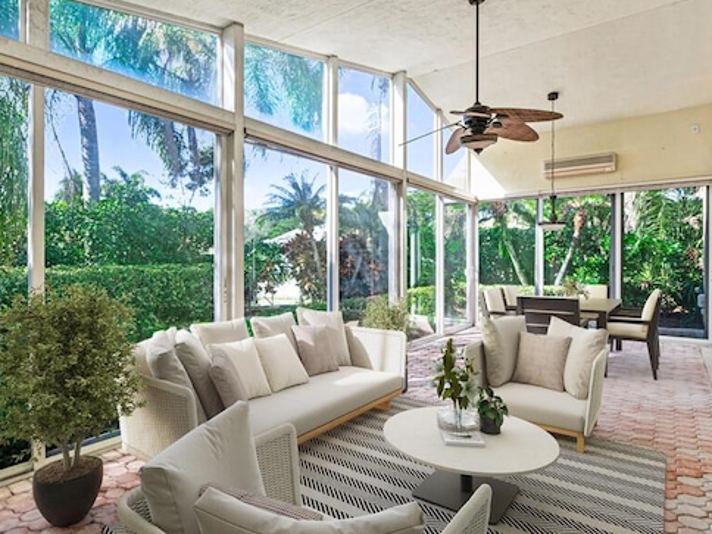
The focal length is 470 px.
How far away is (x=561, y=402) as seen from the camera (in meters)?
3.49

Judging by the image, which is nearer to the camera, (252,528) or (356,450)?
(252,528)

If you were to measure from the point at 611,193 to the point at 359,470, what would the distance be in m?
7.16

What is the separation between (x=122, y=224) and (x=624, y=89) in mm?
6985

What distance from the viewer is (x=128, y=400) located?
2.55m

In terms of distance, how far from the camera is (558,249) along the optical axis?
884 cm

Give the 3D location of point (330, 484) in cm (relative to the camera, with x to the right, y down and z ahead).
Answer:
(-16, 130, 284)

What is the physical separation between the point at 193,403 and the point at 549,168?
7.62 metres

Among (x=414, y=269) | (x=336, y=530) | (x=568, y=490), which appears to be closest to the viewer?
(x=336, y=530)

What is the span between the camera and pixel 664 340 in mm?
7829

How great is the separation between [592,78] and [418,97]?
237cm

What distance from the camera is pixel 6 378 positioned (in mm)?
2266

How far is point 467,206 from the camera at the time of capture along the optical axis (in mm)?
9227

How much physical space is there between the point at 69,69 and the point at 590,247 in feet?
27.0

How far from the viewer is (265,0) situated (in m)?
3.88

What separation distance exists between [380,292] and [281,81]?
9.66ft

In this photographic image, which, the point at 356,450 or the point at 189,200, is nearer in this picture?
the point at 356,450

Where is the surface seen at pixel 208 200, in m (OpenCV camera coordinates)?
(-1.33, -0.60, 4.16)

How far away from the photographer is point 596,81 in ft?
22.5

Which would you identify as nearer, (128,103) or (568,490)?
(568,490)

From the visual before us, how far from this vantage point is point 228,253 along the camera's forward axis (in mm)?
4238

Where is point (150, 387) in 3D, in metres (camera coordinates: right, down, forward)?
(-1.25, 0.73, 2.80)

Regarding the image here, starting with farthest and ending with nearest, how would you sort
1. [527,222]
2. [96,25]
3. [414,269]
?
[527,222] > [414,269] > [96,25]
